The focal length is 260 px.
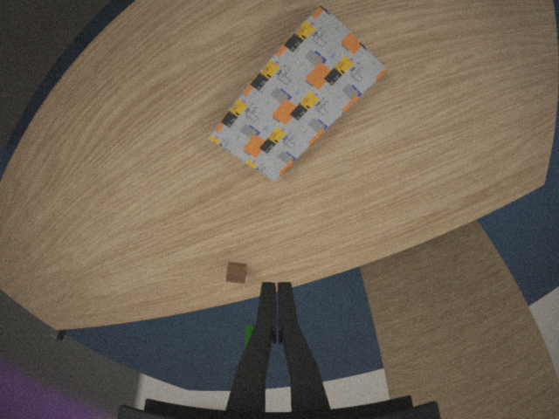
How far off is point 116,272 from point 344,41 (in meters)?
0.607

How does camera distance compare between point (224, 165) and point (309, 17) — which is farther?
point (224, 165)

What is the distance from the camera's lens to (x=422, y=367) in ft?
2.846

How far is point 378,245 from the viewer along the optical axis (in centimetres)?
45.1

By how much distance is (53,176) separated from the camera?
329 mm

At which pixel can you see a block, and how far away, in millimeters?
[236,272], 452 millimeters

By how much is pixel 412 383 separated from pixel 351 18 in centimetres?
123.5

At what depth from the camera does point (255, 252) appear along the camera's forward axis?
1.485ft

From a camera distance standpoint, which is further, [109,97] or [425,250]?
[425,250]

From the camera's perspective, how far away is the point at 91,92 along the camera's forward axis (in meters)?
0.252

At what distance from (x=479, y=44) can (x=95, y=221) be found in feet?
2.187

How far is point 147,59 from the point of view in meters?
0.238

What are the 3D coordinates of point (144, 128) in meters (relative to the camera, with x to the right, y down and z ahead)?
(-0.174, -0.104, 0.295)

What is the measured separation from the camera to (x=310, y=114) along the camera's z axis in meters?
0.273

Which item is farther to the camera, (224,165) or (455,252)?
(455,252)

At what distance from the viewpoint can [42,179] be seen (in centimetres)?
33.0

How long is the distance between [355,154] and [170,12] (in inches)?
11.24

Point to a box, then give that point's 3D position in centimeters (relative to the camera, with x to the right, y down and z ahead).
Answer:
(297, 94), at (1.9, -12.2, 25.8)

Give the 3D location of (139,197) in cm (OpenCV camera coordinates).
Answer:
(-21.9, -1.8, 36.7)
